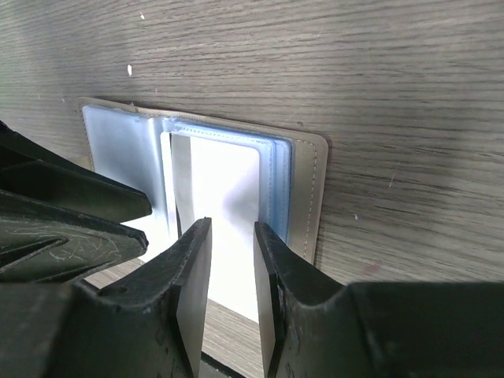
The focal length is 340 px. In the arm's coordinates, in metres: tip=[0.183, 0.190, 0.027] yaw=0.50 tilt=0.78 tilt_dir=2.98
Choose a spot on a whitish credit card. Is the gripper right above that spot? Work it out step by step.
Whitish credit card: at (220, 173)
Spot straight below the gripper: (243, 219)
Error right in the image ≈ -0.013 m
Error up in the image ≈ 0.020 m
Image right, in the arm's axes = (cos(yaw), sin(yaw)) = (cos(0.50), sin(0.50)) = (0.878, 0.479)
Image up, in the arm's axes = (-sin(yaw), cos(yaw)) = (-0.479, 0.878)
Move = error right × image right + error up × image up = -0.013 × (0.878, 0.479) + 0.020 × (-0.479, 0.878) = (-0.021, 0.011) m
Target = tip + move = (0.183, 0.190) + (-0.021, 0.011) = (0.162, 0.201) m
Distance to move = √((-0.021)² + 0.011²) = 0.024 m
Lined up (within 0.02 m)? 0.024 ≥ 0.02, so no
